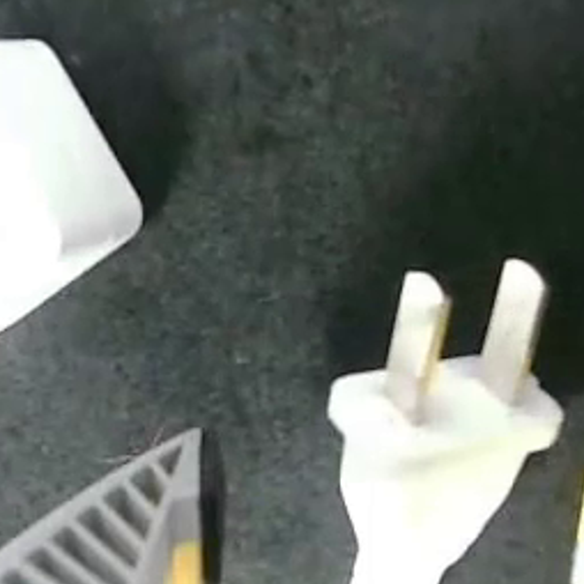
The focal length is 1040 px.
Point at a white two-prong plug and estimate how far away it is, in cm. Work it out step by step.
Position in the image: (438, 431)
Endpoints: (331, 389), (501, 502)
Apparent size = √((501 - 331)² + (502 - 389)²) = 204 px
Real size ≈ 2.5 cm
Distance = focal length × real size / apparent size = 1040 × 2.5 / 204 = 12.7 cm
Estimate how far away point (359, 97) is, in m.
0.128
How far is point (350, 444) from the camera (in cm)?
12.5
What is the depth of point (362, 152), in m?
0.130
